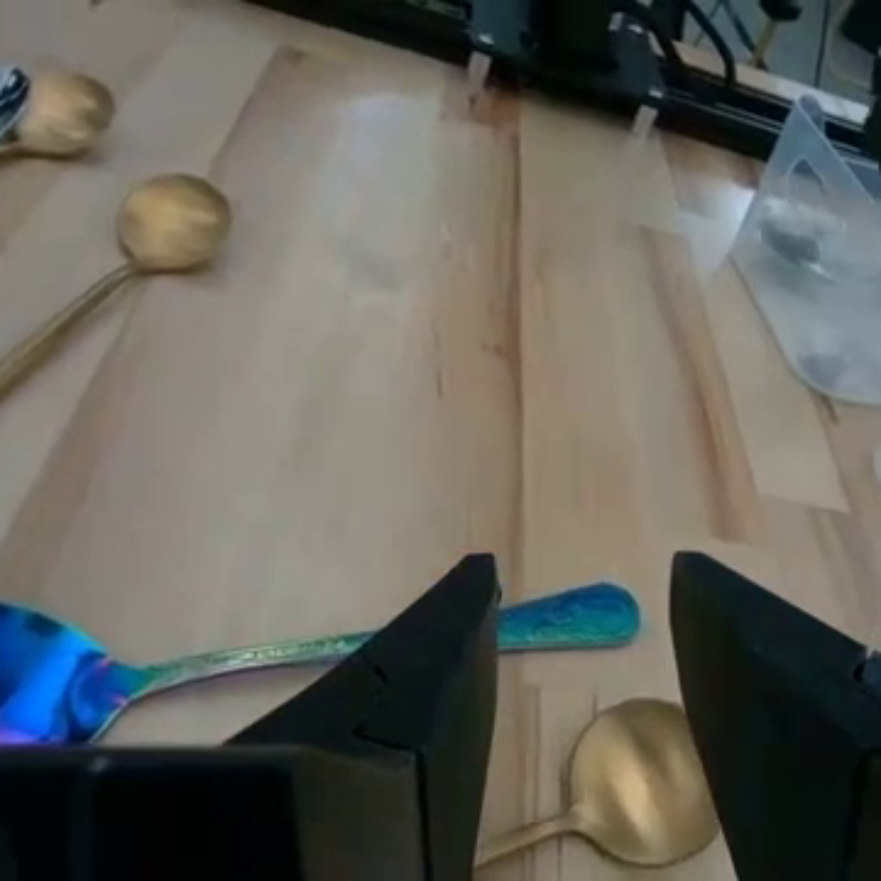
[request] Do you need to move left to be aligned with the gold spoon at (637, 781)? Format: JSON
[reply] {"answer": false}
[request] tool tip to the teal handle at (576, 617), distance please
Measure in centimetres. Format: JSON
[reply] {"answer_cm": 13.1}
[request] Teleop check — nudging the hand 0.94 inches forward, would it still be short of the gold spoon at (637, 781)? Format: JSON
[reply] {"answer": true}
